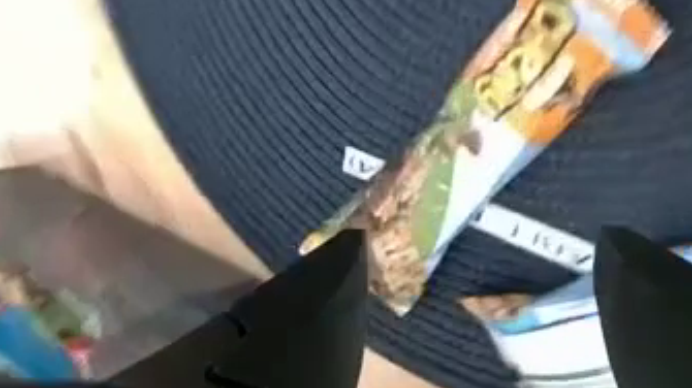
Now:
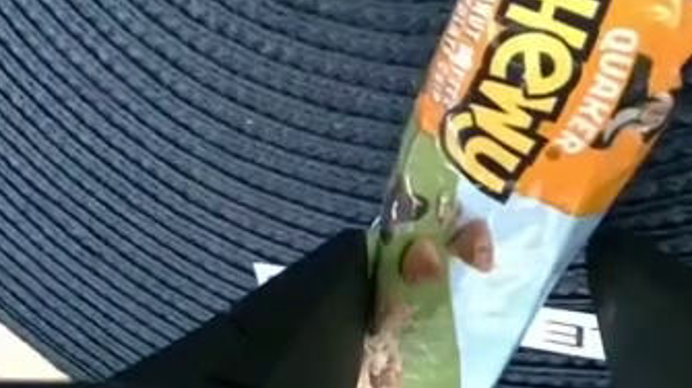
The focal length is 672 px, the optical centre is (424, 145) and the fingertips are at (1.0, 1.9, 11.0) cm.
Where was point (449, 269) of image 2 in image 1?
[457, 151]
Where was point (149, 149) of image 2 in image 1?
[308, 66]
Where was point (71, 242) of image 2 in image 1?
[238, 108]
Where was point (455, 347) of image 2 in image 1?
[448, 195]
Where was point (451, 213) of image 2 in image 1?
[466, 123]
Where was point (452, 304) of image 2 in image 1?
[453, 171]
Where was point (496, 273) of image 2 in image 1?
[480, 160]
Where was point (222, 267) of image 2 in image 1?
[325, 144]
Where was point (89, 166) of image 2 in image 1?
[269, 67]
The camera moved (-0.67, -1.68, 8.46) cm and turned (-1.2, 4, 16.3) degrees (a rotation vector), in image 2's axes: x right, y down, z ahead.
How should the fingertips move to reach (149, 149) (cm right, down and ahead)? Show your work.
Same point in image 1: (308, 66)
Lens distortion: small
Corrected for the turn = (308, 66) rotated by (1.2, -4, -16.3) degrees = (239, 94)
Shift in x = 239 - 149 = 90 px
Pixels from centre = 239 - 424 = -185 px
Depth = (focal length * move right - pixels from centre * move ahead) / shift = (672 * (-0.67) - (-185) * 8.46) / 90 = (-450.24 - (-1565.1)) / 90 = 1114.86 / 90 = 12.4 cm
Right of the camera = (x - centre x) * depth / focal length = (149 - 424) * 12.4 / 672 = -5.1 cm
Down from the camera = (y - centre y) * depth / focal length = (149 - 145) * 12.4 / 672 = 0.1 cm
Offset = (right, down, depth) - fingertips = (-5.1, 0.1, 12.4) - (1.0, 1.9, 11.0) = (-6.1, -1.8, 1.4) cm
Between the fingers? no
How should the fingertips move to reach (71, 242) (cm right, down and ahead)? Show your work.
Same point in image 1: (238, 108)
Lens distortion: small
Corrected for the turn = (238, 108) rotated by (1.2, -4, -16.3) degrees = (182, 155)
Shift in x = 182 - 71 = 111 px
Pixels from centre = 182 - 424 = -242 px
Depth = (focal length * move right - pixels from centre * move ahead) / shift = (672 * (-0.67) - (-242) * 8.46) / 111 = (-450.24 - (-2047.32)) / 111 = 1597.08 / 111 = 14.4 cm
Right of the camera = (x - centre x) * depth / focal length = (71 - 424) * 14.4 / 672 = -7.6 cm
Down from the camera = (y - centre y) * depth / focal length = (242 - 145) * 14.4 / 672 = 2.1 cm
Offset = (right, down, depth) - fingertips = (-7.6, 2.1, 14.4) - (1.0, 1.9, 11.0) = (-8.6, 0.2, 3.4) cm
Between the fingers? no
